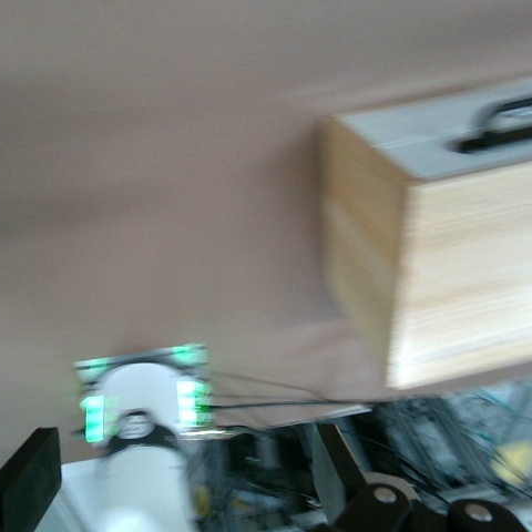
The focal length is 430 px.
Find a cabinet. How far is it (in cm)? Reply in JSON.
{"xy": [456, 243], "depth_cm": 37.5}
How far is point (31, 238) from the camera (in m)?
0.538
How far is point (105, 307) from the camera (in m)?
0.618
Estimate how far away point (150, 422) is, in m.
0.622
